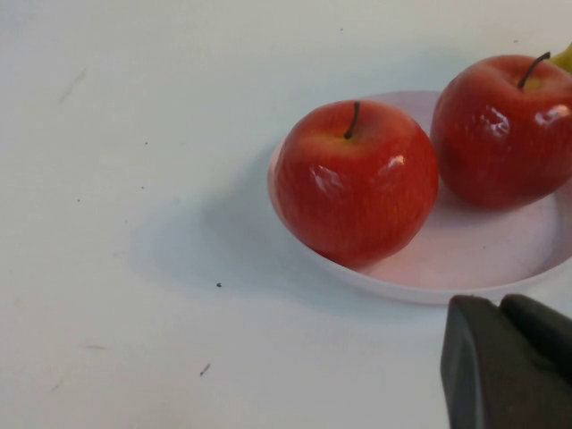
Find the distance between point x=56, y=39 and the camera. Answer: 21.3 inches.
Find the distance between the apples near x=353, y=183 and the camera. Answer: 9.3 inches.
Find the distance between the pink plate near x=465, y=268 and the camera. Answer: 11.1 inches.
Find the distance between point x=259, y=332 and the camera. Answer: 10.4 inches.
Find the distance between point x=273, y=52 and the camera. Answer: 19.2 inches.
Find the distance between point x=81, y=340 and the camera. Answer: 10.6 inches.
